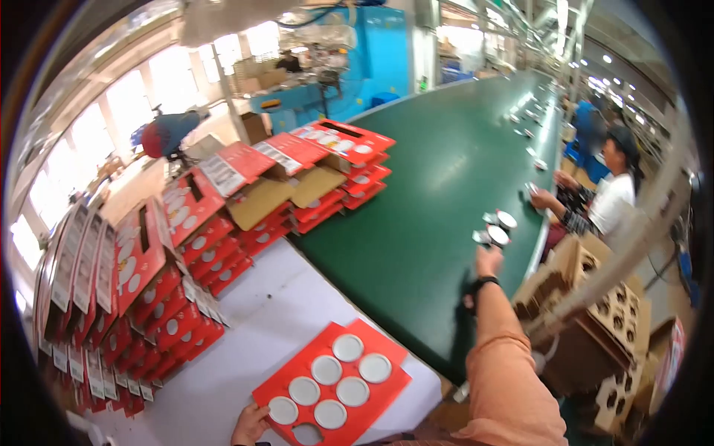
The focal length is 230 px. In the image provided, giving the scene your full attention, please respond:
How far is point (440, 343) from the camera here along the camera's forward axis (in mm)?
512

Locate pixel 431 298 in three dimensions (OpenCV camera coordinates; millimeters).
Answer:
(217, 203, 630)

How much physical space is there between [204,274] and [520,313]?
87.7 centimetres

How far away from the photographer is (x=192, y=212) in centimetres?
47.8

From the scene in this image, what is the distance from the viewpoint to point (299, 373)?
45.9 centimetres

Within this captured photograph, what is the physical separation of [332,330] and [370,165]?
1.763 ft

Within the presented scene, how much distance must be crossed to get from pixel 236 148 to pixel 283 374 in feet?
2.412

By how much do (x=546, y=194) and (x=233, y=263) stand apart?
1230 millimetres

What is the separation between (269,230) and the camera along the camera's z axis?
2.404 feet

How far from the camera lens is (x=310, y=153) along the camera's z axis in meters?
0.698

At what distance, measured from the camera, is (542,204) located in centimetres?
73.8

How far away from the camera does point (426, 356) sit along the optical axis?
0.491 metres

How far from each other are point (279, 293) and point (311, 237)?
0.219m

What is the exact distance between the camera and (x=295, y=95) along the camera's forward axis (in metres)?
1.919

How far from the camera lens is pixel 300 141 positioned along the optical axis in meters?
0.764

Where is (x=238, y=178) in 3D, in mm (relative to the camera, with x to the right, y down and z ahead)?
(-326, -139, 551)

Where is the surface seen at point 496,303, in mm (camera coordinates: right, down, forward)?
(275, 147, 377)
